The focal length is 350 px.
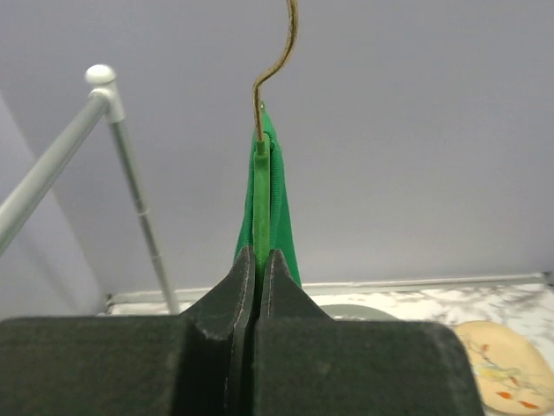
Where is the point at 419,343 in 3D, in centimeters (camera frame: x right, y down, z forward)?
(1.3, 1.3, 3.2)

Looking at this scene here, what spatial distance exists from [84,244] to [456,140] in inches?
31.59

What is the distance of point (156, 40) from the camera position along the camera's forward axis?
0.513 metres

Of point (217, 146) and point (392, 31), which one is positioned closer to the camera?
point (392, 31)

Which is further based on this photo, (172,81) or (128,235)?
(128,235)

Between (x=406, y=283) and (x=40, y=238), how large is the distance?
2.689 feet

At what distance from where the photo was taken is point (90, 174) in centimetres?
65.0

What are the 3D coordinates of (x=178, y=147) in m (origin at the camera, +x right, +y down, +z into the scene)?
(-0.178, -0.110, 0.628)

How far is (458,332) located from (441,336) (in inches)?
34.27

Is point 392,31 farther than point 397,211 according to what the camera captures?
No

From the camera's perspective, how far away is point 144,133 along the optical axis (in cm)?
60.6

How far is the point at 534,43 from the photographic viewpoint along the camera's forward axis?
0.547m

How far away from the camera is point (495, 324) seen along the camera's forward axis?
2.570 ft

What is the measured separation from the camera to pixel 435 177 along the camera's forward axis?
70.3cm

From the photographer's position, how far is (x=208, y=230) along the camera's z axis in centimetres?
75.8

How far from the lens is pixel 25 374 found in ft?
0.100

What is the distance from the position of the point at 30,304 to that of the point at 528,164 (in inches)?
38.21
